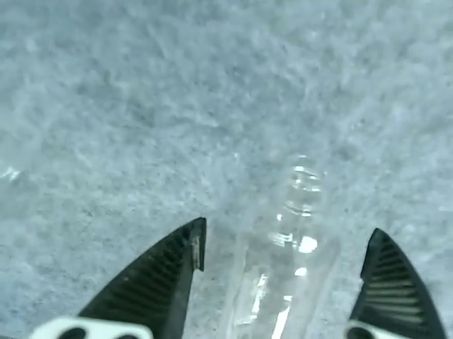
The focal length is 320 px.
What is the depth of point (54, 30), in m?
0.114
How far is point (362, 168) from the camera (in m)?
0.129
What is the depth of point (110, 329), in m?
0.073
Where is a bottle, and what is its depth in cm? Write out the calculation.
Pixel: (285, 256)
Opposite edges: (236, 242), (334, 261)
Apparent size = sqrt((334 - 236)**2 + (261 - 242)**2) = 100 px
Physical size ~ 4.7 cm
Distance from the camera = focal length * physical size / apparent size = 320 * 4.7 / 100 = 15.0 cm
